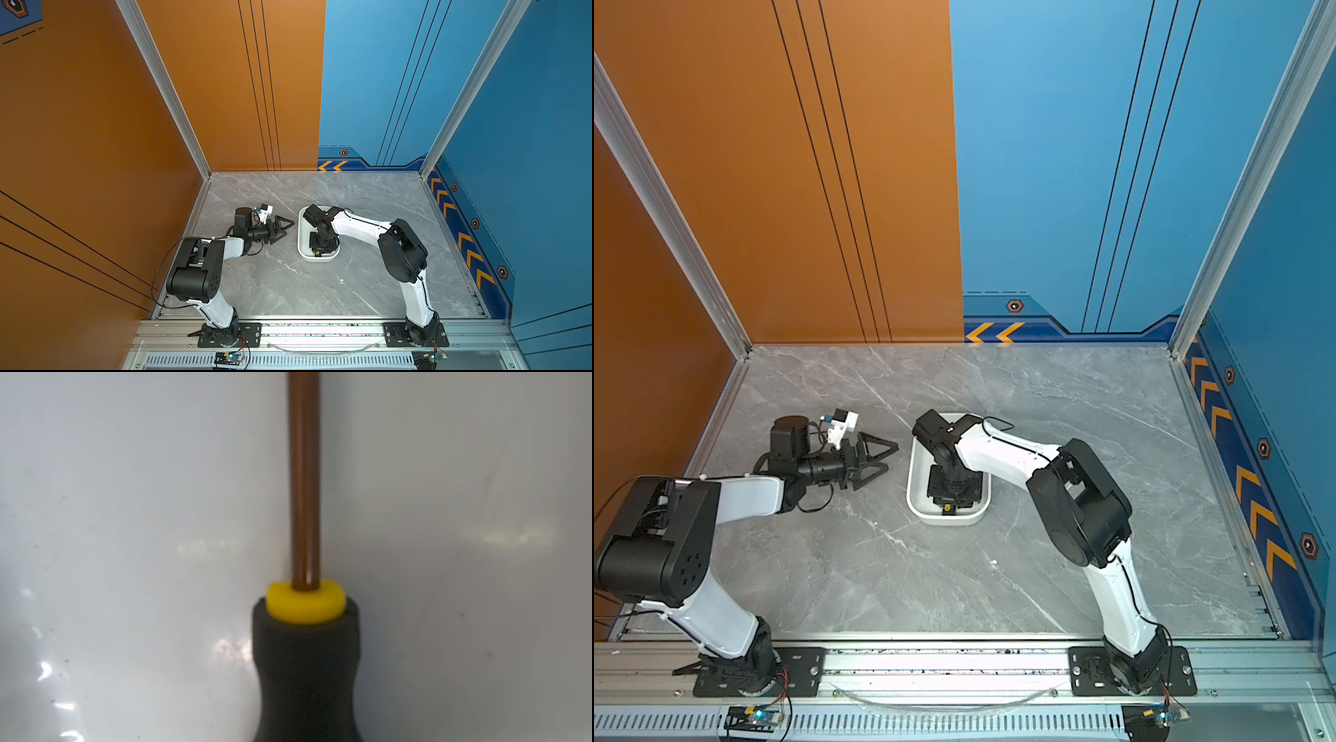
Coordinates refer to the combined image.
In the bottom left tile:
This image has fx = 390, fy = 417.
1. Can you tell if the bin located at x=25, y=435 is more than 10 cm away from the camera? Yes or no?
No
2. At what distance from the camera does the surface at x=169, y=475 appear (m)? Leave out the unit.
0.07
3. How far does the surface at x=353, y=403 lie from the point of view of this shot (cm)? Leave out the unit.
6
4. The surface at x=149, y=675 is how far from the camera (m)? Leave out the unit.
0.09
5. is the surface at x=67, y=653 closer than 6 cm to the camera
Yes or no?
No
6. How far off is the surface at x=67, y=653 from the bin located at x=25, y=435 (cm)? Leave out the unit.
5
